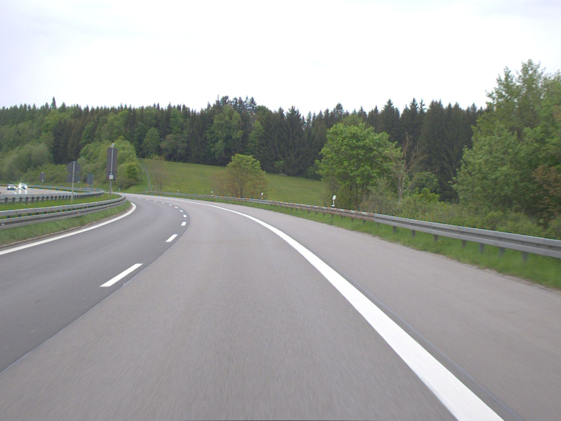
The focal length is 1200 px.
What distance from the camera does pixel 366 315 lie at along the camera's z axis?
15.1 metres

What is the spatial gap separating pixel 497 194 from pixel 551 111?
4881 millimetres

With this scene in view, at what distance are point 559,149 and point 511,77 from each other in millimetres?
13386

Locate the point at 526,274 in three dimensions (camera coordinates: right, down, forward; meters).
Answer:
(4.53, 1.17, 22.11)

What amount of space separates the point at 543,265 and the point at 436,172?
190 ft

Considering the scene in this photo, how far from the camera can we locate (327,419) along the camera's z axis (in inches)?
325

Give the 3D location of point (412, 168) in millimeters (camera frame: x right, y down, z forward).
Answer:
(8775, -2737, 79740)

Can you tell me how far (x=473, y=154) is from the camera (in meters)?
49.1

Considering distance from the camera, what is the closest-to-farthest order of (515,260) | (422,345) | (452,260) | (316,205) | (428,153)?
(422,345) → (515,260) → (452,260) → (316,205) → (428,153)

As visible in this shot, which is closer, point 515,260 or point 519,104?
point 515,260

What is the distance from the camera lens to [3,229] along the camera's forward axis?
33.8m

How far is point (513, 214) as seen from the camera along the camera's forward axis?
47.5 metres

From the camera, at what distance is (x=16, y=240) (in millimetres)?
33954

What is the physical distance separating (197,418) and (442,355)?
3.89 metres

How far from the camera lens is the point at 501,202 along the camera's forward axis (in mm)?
48044

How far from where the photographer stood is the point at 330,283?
2029 cm

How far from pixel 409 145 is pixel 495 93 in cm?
2359

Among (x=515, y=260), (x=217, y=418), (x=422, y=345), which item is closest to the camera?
(x=217, y=418)

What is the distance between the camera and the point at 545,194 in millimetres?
48229

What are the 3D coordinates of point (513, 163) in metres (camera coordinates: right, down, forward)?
(9.42, -1.90, 48.69)

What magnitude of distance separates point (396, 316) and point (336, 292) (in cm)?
382

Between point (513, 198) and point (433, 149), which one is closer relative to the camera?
point (513, 198)

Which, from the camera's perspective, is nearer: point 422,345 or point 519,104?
point 422,345
